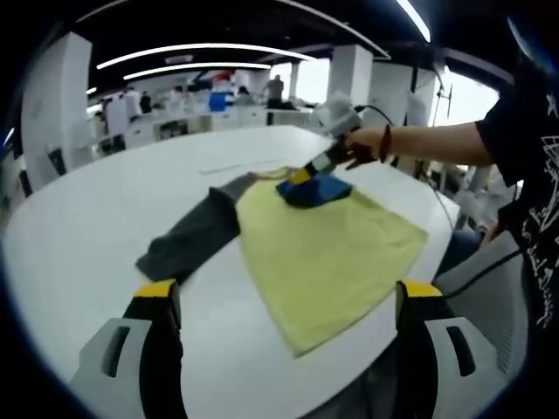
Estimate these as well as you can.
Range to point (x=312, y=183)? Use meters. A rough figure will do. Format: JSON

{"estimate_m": 0.43}

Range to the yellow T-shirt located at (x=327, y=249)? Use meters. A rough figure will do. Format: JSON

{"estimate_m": 0.30}

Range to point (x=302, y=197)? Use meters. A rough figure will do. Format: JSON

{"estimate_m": 0.41}

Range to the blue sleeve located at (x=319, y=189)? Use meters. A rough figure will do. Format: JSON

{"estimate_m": 0.45}

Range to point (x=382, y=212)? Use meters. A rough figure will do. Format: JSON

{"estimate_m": 0.41}

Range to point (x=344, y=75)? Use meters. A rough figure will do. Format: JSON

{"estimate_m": 3.59}

